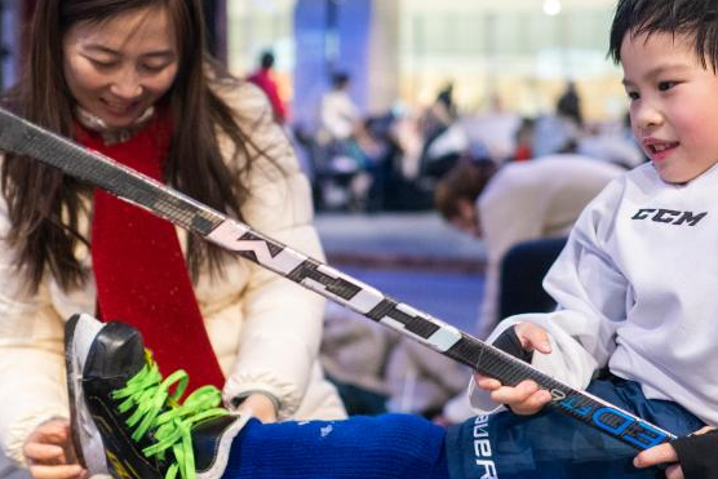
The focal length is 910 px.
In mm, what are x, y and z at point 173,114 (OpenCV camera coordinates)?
(-285, -193, 1396)

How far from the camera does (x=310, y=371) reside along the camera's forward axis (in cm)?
137

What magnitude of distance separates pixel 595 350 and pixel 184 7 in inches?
29.5

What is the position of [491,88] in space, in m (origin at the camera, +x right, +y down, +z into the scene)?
(1.42, -1.62, 9.66)

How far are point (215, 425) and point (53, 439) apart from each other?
0.24m

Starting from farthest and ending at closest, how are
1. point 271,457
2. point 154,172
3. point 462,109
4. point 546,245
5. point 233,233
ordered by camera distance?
1. point 462,109
2. point 546,245
3. point 154,172
4. point 271,457
5. point 233,233

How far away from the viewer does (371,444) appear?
43.6 inches

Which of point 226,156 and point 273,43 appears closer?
point 226,156

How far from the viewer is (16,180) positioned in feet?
4.37

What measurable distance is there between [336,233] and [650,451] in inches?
238

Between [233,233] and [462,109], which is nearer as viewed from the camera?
[233,233]

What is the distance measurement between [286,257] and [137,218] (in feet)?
1.58

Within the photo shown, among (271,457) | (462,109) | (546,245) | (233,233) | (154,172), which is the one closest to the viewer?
(233,233)

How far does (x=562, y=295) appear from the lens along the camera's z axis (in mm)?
1212

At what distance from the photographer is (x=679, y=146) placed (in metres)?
1.07

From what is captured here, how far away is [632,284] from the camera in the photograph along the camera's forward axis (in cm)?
109

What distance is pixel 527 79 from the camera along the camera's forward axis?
9.46 m

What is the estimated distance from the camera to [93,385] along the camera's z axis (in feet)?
3.46

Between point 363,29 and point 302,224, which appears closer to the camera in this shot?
point 302,224

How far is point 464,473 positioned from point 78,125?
75cm

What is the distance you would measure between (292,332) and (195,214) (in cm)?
48

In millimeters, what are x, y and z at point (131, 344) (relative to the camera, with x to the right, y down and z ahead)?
(-265, 121, 1068)

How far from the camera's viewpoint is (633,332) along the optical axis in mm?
1104
